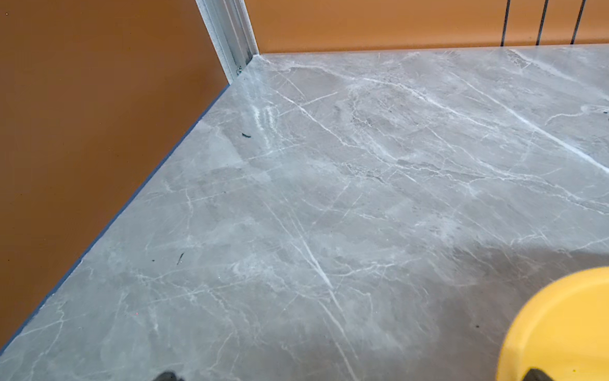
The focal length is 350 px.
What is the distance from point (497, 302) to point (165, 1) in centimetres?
40.5

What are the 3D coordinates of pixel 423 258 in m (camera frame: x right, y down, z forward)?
(0.072, 0.038, 0.202)

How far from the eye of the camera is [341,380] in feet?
0.557

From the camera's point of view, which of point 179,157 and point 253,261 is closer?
point 253,261

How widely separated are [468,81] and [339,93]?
0.126 meters

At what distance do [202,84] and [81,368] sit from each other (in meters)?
0.310

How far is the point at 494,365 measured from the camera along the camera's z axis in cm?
15.3

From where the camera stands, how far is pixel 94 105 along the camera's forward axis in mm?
326

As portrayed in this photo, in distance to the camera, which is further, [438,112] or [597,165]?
[438,112]

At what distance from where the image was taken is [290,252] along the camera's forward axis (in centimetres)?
23.1

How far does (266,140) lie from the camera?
324 millimetres

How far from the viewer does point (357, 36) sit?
44.2 centimetres

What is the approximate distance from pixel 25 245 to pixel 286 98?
238 mm

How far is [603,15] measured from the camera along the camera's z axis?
0.327 m

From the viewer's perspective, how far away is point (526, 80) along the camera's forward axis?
296mm

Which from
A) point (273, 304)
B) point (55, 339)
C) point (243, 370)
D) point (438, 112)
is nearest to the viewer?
point (243, 370)

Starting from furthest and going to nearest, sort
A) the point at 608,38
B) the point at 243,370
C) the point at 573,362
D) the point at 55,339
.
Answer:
1. the point at 608,38
2. the point at 55,339
3. the point at 243,370
4. the point at 573,362

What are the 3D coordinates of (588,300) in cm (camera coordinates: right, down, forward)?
(9.7, 3.5, 10.6)

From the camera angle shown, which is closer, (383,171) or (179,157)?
(383,171)

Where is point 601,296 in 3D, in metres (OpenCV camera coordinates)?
(0.101, 0.034, 0.105)

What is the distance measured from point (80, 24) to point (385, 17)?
0.997ft

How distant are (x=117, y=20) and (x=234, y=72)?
0.165m

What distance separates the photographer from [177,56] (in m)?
0.405
